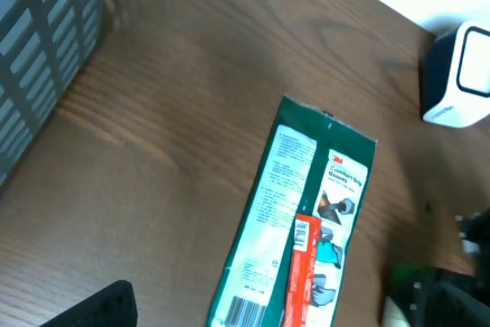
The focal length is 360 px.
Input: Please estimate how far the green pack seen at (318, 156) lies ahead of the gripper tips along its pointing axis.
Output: 328 millimeters from the fingertips.
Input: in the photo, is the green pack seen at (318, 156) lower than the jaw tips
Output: No.
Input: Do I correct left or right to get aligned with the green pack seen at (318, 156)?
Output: The answer is right.
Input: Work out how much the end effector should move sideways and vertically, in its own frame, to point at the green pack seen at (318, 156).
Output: Move the gripper 48 millimeters to the right and 102 millimeters down.
